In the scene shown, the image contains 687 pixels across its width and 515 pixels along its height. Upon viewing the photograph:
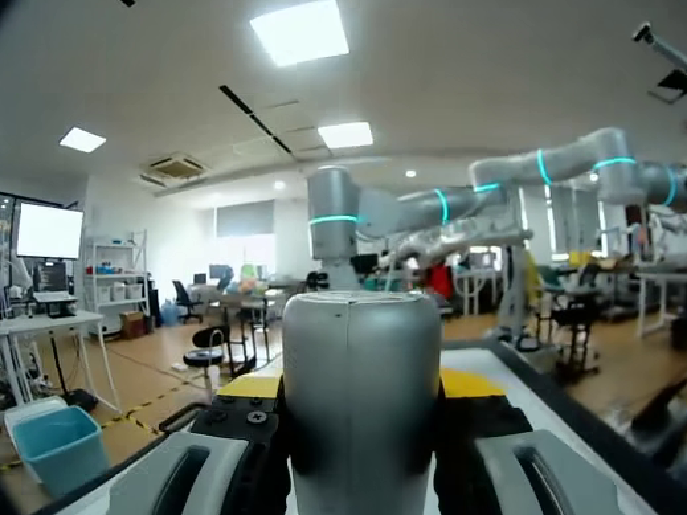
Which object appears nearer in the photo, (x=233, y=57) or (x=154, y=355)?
(x=233, y=57)

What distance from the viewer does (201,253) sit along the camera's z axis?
560.1 centimetres

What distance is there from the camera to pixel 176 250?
195.44 inches

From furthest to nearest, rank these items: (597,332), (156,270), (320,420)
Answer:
(156,270)
(597,332)
(320,420)

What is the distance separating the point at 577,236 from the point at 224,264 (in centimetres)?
651.6

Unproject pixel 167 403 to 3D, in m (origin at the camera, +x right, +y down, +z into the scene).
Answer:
(-1.415, 1.145, 1.677)

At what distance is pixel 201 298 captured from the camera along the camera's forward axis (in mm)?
5050

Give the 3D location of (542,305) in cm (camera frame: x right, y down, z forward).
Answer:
(202.6, 51.0, 233.5)

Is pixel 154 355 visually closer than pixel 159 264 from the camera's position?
Yes

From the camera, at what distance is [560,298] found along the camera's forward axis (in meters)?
2.264

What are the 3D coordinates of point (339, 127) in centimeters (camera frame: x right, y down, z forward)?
(-6.8, -153.6, 308.2)

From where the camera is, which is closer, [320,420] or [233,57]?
[320,420]

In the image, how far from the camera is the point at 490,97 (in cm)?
224.2

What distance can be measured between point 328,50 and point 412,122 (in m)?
1.575

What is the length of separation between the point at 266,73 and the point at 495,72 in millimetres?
2011

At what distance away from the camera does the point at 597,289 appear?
1495mm

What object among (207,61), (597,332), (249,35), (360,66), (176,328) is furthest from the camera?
(176,328)

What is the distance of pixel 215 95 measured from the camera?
212.9 cm

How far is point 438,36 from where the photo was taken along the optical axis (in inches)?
59.26

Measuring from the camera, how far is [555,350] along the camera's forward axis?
158.7 centimetres

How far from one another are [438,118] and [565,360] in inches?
113.99

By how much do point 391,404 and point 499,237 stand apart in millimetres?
2095

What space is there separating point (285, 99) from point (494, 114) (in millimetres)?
2310
